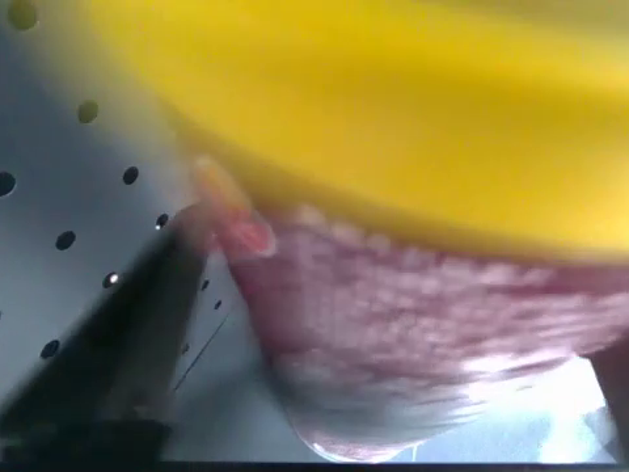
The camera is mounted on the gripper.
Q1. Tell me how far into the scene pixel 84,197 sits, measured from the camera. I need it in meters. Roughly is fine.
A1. 0.11 m

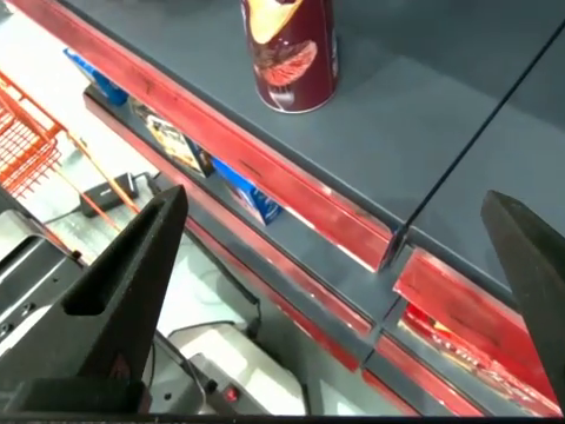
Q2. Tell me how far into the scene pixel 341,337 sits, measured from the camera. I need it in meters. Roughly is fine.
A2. 1.06 m

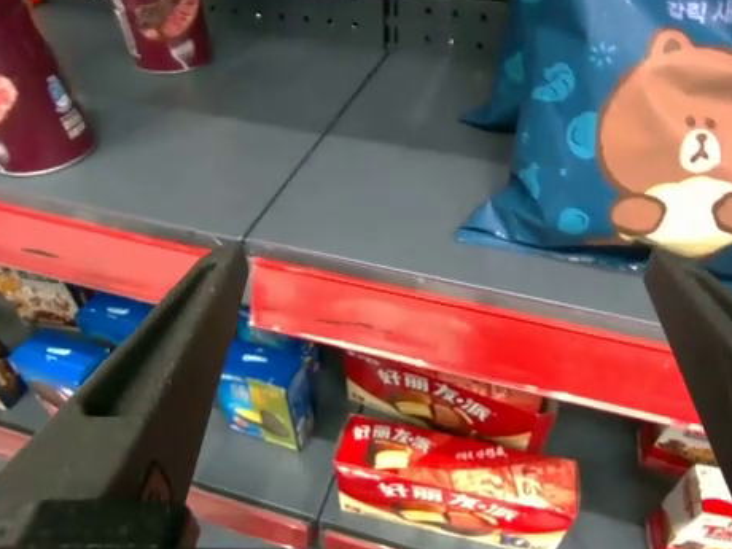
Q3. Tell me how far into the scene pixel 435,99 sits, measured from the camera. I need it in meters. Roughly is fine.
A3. 0.42 m

